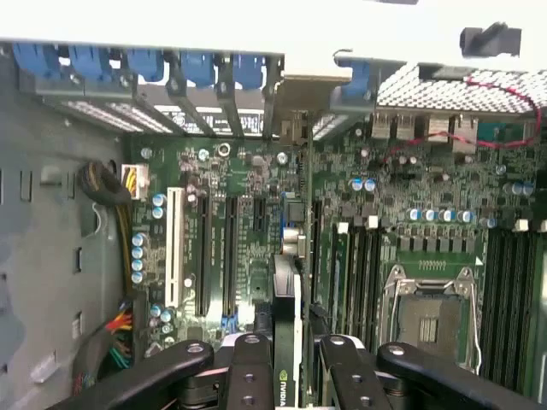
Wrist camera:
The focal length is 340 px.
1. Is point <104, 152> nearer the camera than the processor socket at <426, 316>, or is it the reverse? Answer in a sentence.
For point <104, 152> versus the processor socket at <426, 316>, closer to the camera is point <104, 152>.
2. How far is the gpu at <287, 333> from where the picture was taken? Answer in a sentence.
The distance between the lens and the gpu at <287, 333> is 0.127 m.
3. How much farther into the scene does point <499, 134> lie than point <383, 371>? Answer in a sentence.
Along the viewing axis, point <499, 134> lies beyond point <383, 371> by 0.158 m.
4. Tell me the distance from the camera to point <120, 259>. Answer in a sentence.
Point <120, 259> sits 0.248 m from the camera.
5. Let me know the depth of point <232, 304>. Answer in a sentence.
Point <232, 304> sits 0.256 m from the camera.
